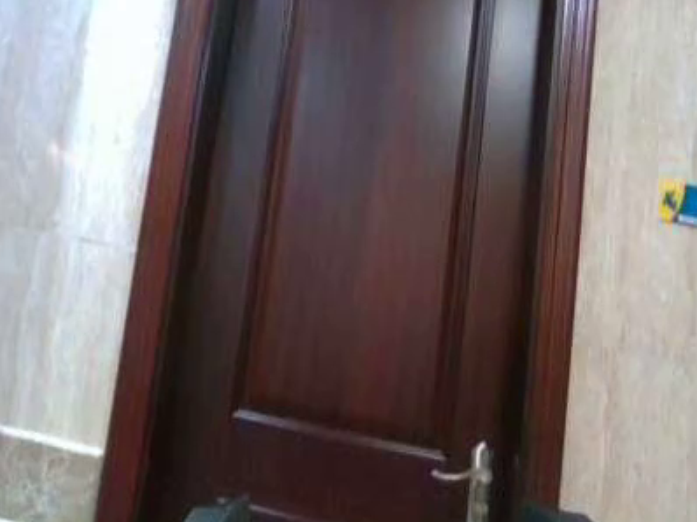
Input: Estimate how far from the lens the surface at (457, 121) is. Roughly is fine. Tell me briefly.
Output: The depth of the surface at (457, 121) is 1233 millimetres.
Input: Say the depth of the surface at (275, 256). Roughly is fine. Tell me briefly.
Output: The surface at (275, 256) sits 1180 millimetres from the camera.
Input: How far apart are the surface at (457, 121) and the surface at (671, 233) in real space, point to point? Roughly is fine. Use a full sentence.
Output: Going straight from the surface at (457, 121) to the surface at (671, 233) covers 454 millimetres.
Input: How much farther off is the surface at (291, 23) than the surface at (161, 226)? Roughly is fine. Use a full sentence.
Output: Along the optical axis, the surface at (291, 23) lies beyond the surface at (161, 226) by 187 millimetres.
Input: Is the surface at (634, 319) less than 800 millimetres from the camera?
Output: nope
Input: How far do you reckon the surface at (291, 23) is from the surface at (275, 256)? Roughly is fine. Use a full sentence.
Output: The surface at (291, 23) and the surface at (275, 256) sit about 388 millimetres from each other.
